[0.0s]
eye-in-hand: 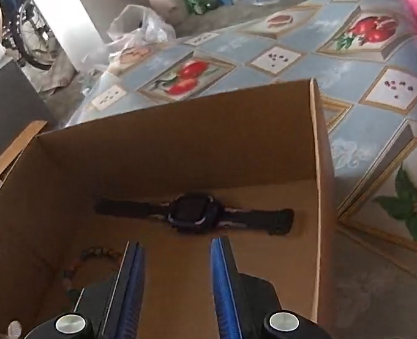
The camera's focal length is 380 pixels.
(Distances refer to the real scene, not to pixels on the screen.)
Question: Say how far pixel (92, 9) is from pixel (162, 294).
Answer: 1.798 m

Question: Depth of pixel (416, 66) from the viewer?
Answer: 0.383 m

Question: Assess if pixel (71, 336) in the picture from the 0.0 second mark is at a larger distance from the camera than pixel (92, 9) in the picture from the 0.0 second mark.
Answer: No

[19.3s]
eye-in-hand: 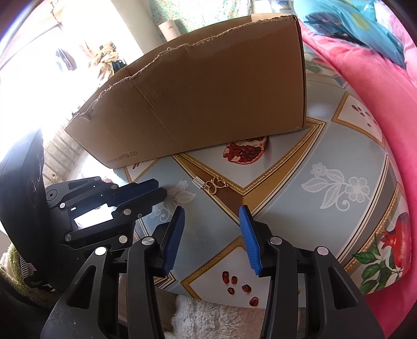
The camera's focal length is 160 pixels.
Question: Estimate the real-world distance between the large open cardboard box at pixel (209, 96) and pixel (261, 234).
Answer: 0.110 m

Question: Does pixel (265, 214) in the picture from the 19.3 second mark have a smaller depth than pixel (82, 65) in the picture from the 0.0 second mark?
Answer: Yes

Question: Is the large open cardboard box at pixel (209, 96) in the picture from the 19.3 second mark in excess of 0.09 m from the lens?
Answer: Yes

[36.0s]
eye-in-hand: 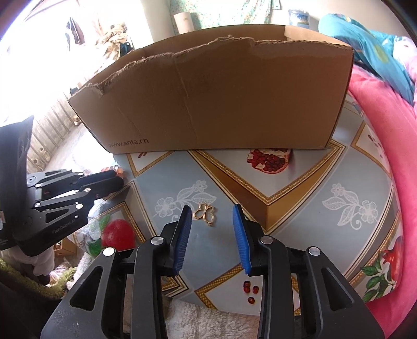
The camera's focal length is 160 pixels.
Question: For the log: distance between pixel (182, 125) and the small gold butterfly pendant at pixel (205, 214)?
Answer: 0.086 m

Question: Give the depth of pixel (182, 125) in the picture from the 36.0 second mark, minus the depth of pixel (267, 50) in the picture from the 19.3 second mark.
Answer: 0.065 m

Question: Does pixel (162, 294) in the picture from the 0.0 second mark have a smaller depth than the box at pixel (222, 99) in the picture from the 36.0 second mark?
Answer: No

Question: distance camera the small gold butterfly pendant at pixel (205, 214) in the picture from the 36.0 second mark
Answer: 0.136 m

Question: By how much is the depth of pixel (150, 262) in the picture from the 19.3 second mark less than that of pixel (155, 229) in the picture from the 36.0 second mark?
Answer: 0.069 m

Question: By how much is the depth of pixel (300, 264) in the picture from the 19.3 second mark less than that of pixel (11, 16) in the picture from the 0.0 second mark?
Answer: 1.781 m

